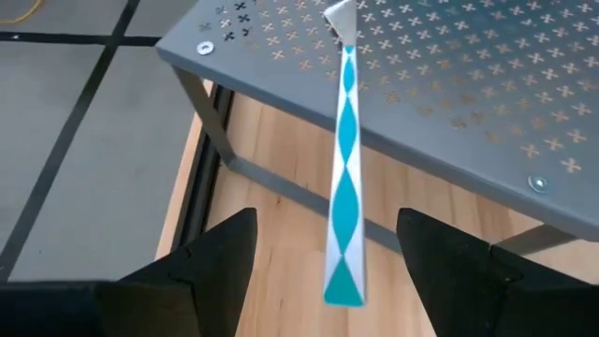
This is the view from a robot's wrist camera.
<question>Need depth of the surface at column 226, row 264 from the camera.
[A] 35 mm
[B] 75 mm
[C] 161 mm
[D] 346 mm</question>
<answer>B</answer>
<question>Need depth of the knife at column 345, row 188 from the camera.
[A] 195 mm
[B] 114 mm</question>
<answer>B</answer>
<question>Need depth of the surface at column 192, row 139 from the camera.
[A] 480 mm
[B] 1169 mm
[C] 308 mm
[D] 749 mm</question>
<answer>C</answer>
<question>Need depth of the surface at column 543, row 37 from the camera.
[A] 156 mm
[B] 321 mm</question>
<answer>A</answer>
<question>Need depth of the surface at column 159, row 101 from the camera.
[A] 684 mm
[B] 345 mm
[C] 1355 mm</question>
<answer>C</answer>
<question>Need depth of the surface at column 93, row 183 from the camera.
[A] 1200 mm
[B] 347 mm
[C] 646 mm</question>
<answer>A</answer>
